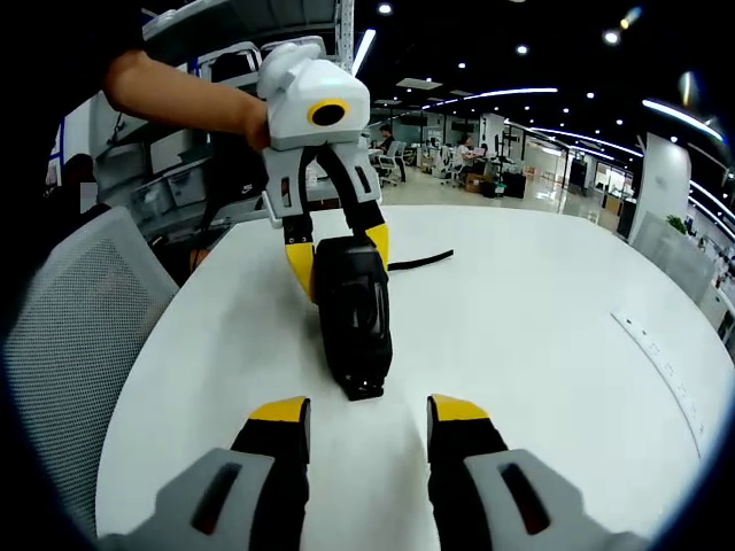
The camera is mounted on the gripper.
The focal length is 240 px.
### Checking: how far is the tape measure at (353, 321) from my camera right now? In centimeters, please. No need to be exact. Answer in JSON.
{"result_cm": 14}

### How far is the strap at (419, 261) from where the picture was taken? In centimeters, please. No need to be exact. Answer in JSON.
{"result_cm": 30}

### Depth to the spot at (502, 269), please. In centimeters, please. No need to be exact. Answer in JSON.
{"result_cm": 30}

